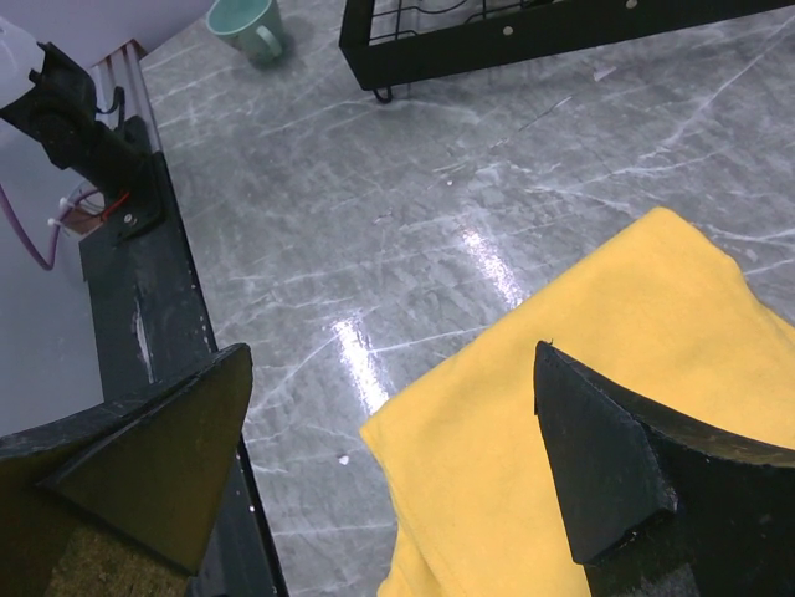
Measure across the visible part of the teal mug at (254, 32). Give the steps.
True size ≈ 8.4 cm
Opposite edges: (213, 32), (283, 32)
Size in the image = 283 - 213 = 70 px
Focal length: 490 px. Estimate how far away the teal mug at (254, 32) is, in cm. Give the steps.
Depth = focal length × true size / size in the image = 490 × 8.4 / 70 = 58.8 cm
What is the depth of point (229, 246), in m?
0.488
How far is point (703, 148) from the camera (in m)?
0.364
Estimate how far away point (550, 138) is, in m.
0.413
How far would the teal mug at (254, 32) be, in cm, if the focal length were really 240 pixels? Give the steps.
Depth = focal length × true size / size in the image = 240 × 8.4 / 70 = 28.8 cm
